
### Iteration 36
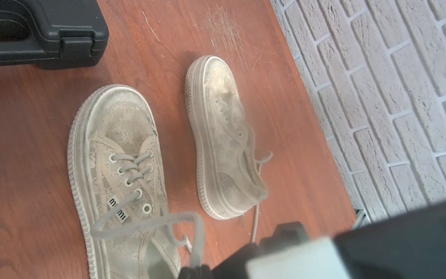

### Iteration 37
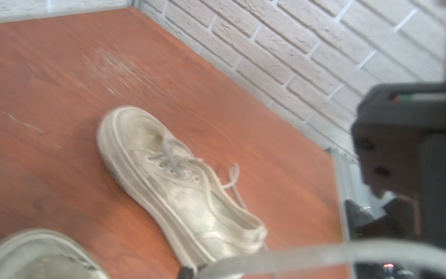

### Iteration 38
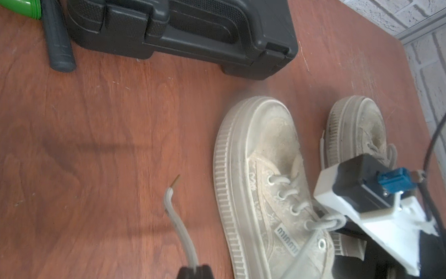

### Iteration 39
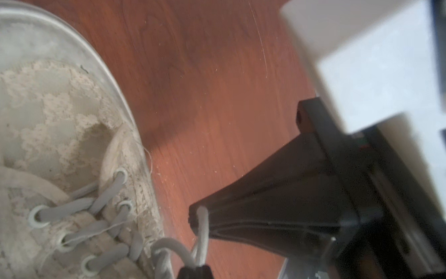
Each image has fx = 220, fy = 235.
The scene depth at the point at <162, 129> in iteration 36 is 12.7 inches.
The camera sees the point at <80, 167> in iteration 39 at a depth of 4.2 inches.
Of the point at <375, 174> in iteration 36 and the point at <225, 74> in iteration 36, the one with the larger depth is the point at <375, 174> in iteration 36.
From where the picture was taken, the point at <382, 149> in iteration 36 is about 26.1 inches away.
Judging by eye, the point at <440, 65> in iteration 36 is 22.3 inches from the camera.
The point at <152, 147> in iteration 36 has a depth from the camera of 9.8 inches.
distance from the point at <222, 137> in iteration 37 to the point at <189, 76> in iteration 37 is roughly 7.1 inches
